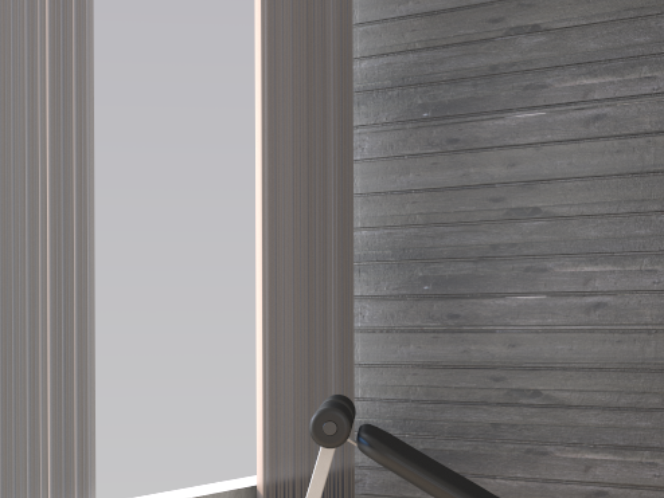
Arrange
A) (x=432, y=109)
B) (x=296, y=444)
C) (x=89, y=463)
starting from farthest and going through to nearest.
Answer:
(x=296, y=444), (x=432, y=109), (x=89, y=463)

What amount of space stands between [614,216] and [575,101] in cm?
41

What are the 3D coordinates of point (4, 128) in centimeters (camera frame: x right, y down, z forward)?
(-99, -36, 365)

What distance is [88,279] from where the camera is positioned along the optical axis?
395 cm

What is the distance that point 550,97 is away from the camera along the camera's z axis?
4.04 m

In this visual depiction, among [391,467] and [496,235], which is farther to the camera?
[496,235]

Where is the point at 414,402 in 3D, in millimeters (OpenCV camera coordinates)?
(298, 552, 4263)

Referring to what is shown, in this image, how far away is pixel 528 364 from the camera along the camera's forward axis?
4.02 metres

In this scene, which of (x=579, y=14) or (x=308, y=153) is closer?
(x=579, y=14)

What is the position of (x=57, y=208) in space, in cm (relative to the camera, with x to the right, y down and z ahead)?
(-88, -13, 383)

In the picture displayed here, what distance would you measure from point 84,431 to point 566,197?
1772 millimetres

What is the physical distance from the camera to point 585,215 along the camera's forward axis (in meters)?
3.95

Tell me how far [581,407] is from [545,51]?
1.20 metres

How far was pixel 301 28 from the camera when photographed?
198 inches

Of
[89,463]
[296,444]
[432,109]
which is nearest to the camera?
[89,463]

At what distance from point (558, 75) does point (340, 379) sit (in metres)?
1.77

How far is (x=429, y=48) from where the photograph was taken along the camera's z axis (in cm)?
431

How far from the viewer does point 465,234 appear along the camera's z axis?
418 centimetres

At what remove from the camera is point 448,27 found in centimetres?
426

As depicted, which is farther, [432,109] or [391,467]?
[432,109]

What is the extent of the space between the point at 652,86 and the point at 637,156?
23cm

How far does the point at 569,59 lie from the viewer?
401 cm

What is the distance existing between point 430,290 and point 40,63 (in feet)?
5.01
